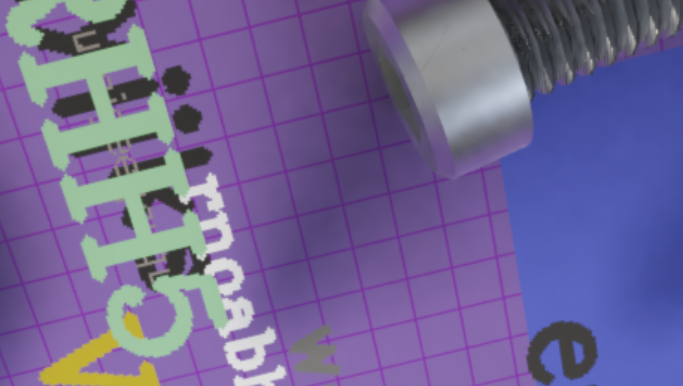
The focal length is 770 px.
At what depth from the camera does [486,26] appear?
0.344 ft

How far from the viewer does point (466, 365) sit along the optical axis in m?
0.152

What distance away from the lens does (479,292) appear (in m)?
0.148

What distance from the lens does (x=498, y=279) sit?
148 millimetres

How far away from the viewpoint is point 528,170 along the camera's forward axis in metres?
0.143

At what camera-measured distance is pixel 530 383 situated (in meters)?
0.155

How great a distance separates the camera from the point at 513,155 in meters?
0.142

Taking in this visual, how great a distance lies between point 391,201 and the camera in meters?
0.141
